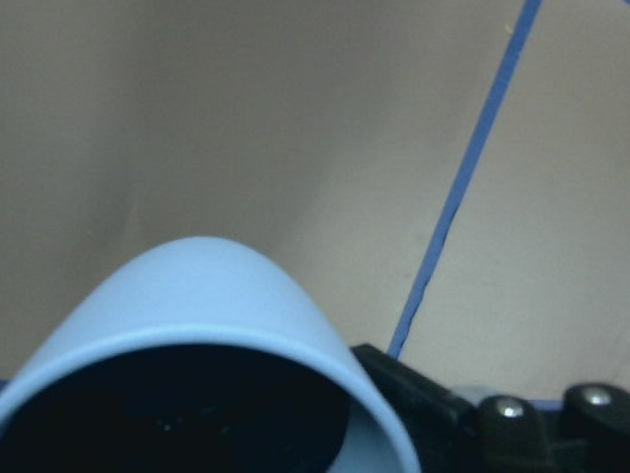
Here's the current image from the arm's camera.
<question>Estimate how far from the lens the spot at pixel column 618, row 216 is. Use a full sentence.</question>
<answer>The scene depth at the spot at pixel column 618, row 216 is 34.1 cm.</answer>
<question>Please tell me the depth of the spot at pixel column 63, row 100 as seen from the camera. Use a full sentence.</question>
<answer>Measured from the camera, the spot at pixel column 63, row 100 is 18.4 cm away.</answer>
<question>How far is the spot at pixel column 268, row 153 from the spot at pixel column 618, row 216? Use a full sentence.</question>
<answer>The 3D distance between the spot at pixel column 268, row 153 and the spot at pixel column 618, row 216 comes to 23.4 cm.</answer>
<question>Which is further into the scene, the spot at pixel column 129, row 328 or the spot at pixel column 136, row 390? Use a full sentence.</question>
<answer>Of the spot at pixel column 129, row 328 and the spot at pixel column 136, row 390, the one with the larger depth is the spot at pixel column 136, row 390.</answer>
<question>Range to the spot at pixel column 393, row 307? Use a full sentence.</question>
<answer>The scene depth at the spot at pixel column 393, row 307 is 28.4 cm.</answer>
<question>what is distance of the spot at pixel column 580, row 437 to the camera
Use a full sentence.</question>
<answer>Seen from the camera, the spot at pixel column 580, row 437 lies at a depth of 10.4 cm.</answer>
